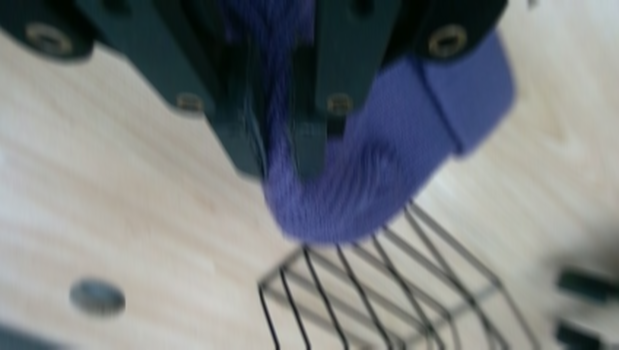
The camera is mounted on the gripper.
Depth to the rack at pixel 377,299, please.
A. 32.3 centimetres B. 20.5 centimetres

A

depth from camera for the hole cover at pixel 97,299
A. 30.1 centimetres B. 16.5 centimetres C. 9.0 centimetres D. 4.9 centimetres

A

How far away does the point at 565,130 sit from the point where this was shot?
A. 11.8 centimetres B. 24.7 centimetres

B

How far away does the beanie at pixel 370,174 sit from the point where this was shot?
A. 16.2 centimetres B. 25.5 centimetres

A

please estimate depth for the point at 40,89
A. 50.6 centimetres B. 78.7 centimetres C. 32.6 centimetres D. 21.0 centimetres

D

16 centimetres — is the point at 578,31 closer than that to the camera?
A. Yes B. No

B

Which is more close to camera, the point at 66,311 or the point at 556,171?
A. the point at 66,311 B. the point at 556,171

B

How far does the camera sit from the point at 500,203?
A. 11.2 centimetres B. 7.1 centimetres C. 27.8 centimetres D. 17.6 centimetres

C

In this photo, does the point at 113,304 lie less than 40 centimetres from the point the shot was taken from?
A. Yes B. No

A

